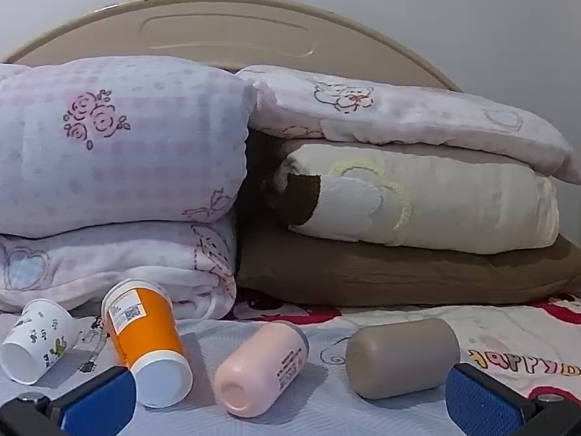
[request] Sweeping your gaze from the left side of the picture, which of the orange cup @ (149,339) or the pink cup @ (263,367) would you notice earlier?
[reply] the orange cup
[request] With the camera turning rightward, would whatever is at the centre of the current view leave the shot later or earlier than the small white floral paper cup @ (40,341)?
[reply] later
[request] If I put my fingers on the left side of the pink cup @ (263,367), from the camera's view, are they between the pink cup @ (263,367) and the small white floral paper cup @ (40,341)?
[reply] yes
